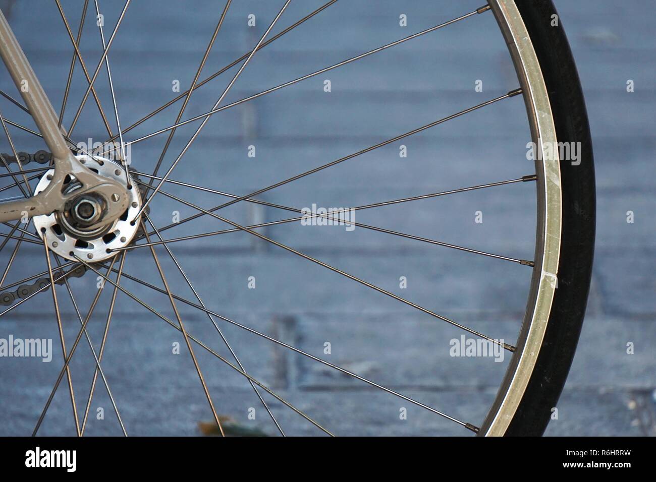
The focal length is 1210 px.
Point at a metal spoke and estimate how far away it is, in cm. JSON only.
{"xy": [340, 220], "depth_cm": 81.0}
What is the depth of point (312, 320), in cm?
114.8
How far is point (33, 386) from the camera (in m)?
1.05
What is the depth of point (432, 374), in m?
1.07
